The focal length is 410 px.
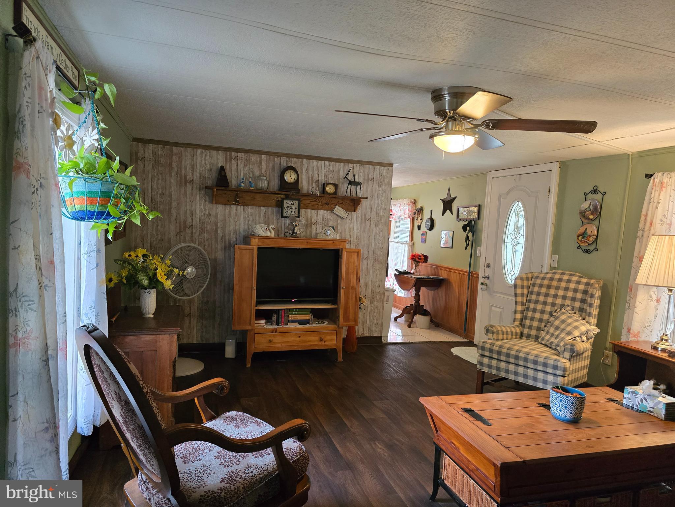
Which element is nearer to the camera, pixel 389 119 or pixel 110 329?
pixel 110 329

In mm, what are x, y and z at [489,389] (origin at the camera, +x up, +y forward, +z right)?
(-1243, 3775, 1387)

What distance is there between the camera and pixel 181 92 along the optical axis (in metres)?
2.63

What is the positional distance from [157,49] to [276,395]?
2.59 meters

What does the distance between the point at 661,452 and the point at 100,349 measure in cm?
239

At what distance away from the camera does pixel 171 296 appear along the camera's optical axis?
389 cm

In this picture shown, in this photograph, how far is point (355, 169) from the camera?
4.94m

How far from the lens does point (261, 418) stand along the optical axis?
2.97 m

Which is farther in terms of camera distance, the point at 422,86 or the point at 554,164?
the point at 554,164

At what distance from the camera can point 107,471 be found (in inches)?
88.9

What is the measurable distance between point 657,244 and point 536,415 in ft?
5.54

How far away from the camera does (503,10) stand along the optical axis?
1.48 meters

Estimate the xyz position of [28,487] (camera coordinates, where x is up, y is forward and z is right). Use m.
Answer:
(-0.74, 1.32, -0.98)

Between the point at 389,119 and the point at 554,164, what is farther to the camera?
the point at 554,164

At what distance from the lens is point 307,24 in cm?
167

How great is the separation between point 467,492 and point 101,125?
2.31 m

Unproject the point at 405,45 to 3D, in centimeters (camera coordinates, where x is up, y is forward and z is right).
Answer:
(91, 181, 30)

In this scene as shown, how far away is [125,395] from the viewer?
1189mm

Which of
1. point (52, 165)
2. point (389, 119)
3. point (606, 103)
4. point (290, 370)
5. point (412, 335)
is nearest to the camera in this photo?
point (52, 165)

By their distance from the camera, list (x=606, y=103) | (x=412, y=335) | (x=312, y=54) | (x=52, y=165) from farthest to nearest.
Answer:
(x=412, y=335), (x=606, y=103), (x=312, y=54), (x=52, y=165)

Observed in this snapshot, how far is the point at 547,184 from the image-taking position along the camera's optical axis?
4367 mm

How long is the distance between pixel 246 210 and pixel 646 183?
375 cm

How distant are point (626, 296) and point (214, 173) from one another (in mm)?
4102
